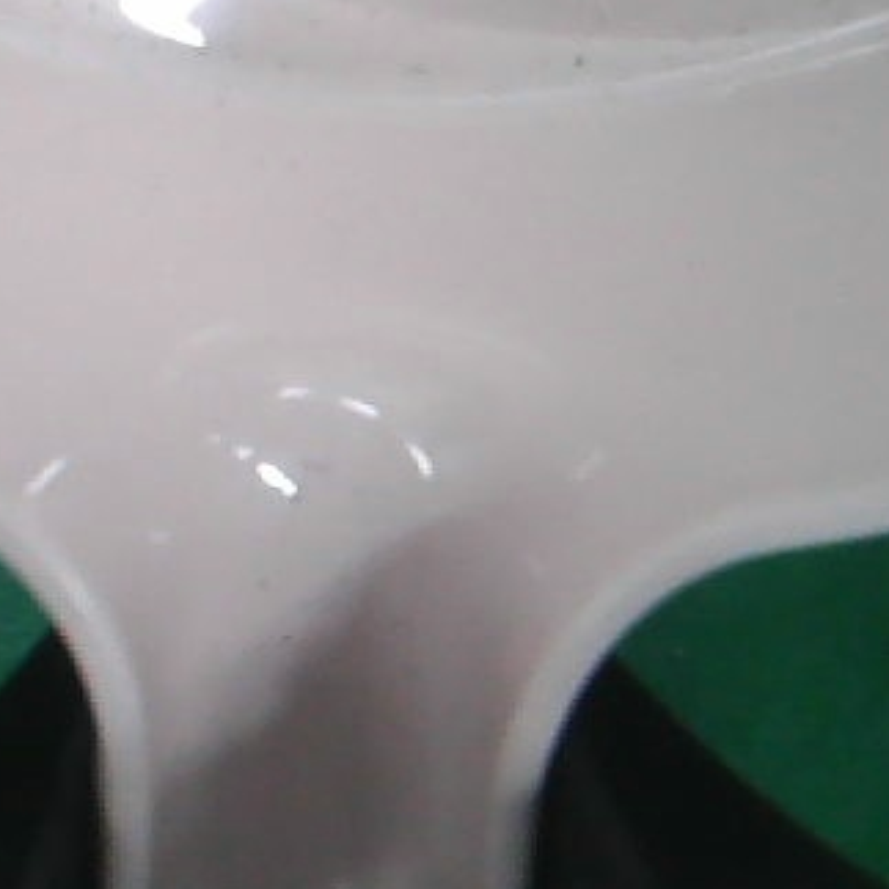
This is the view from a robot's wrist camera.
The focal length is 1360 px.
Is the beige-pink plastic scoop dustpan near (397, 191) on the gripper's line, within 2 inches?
yes

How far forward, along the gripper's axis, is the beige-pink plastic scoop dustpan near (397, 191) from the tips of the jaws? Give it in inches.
about 0.7 inches

